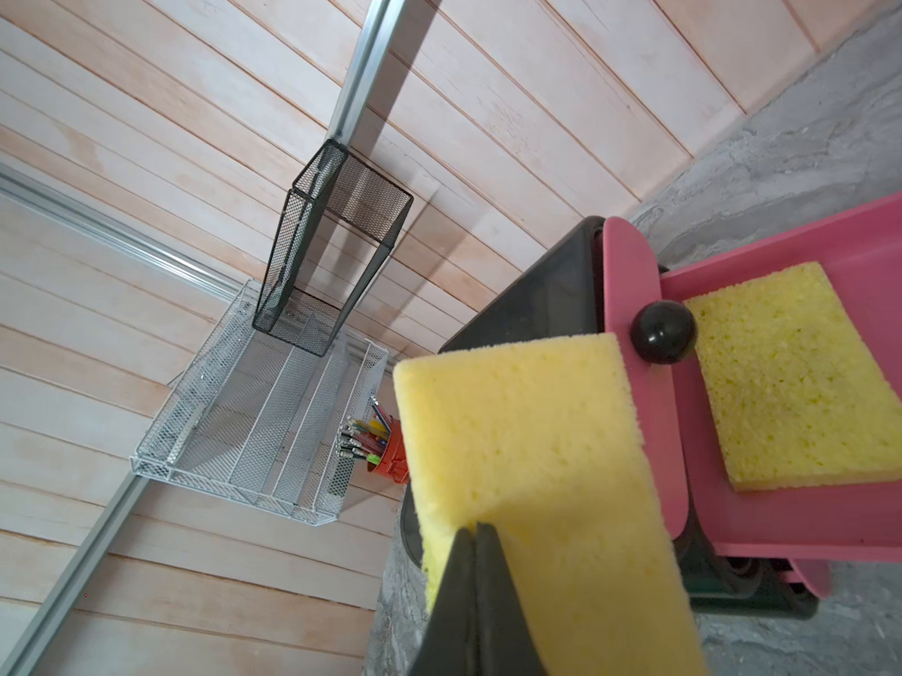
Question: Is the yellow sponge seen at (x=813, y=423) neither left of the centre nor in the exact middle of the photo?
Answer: Yes

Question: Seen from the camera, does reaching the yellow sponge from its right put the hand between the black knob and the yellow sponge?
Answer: No

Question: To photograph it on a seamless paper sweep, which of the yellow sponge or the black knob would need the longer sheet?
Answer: The yellow sponge

